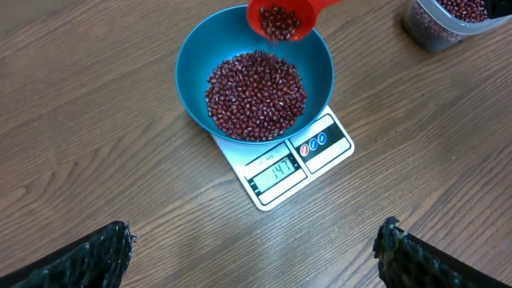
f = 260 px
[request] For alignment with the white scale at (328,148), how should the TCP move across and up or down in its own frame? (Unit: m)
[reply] Move 0.094m right and 0.082m down.
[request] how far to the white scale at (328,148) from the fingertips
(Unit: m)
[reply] It's 0.264m.
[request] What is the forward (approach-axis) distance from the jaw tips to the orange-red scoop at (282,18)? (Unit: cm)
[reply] Roughly 20.0cm.
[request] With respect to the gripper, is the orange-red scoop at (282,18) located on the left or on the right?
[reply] Easy: right.
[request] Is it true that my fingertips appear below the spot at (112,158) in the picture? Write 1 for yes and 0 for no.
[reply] 1.
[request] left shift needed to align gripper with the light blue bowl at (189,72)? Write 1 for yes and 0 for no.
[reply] 1
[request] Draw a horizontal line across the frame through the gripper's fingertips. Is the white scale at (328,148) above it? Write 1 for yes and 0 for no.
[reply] 1.
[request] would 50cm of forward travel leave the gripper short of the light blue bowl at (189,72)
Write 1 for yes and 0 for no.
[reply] 0
